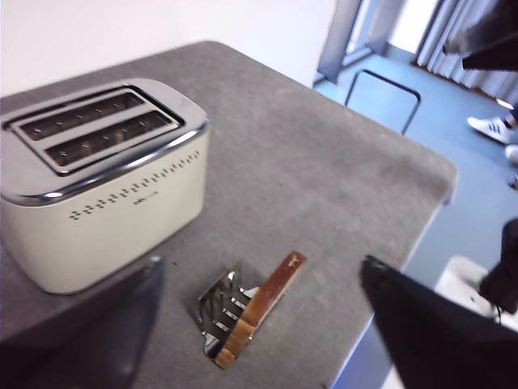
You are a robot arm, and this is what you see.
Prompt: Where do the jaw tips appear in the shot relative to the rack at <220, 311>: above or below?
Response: In the shot, the jaw tips are above the rack at <220, 311>.

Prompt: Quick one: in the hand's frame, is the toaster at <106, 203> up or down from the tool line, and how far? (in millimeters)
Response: You'd move 72 millimeters down.

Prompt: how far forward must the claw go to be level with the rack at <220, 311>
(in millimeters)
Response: About 279 millimeters.

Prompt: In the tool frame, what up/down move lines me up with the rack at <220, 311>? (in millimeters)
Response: It's 237 millimeters down.

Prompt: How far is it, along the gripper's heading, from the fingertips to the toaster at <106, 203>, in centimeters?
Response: Around 24.3 centimeters to go.

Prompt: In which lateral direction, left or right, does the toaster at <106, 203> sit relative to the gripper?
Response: The toaster at <106, 203>? left.

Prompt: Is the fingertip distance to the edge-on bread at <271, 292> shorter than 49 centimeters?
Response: Yes.

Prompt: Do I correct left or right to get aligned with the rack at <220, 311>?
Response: Left, as far as I can tell.

